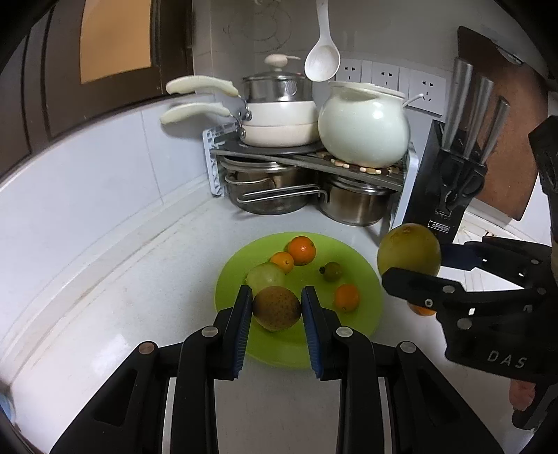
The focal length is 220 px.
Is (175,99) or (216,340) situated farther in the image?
(175,99)

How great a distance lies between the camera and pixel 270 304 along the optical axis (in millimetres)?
111

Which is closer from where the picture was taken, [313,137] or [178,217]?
[313,137]

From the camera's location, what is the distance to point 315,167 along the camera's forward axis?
1.063 feet

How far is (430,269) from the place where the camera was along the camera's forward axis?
11.0cm

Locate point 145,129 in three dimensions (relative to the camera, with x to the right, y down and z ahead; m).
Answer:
(-0.237, -0.196, 0.301)

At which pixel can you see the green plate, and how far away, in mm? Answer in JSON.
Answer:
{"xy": [363, 276], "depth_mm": 285}

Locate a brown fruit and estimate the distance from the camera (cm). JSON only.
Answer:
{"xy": [276, 308], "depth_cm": 11.0}

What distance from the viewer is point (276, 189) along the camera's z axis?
1.235 ft

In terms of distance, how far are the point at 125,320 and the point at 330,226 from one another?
1.291ft

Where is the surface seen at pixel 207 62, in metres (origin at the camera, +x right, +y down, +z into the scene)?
(-0.158, -0.399, 0.352)

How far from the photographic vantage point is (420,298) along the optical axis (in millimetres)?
95

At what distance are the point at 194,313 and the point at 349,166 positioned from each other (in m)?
0.310

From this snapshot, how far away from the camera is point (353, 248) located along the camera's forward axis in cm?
35.6

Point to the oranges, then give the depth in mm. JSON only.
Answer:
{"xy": [302, 250], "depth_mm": 301}

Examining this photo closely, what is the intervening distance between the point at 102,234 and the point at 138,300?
14.6 centimetres

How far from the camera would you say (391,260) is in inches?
4.87

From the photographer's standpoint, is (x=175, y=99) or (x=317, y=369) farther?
(x=175, y=99)

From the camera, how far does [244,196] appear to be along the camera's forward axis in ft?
1.171

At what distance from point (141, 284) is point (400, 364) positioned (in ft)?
1.174
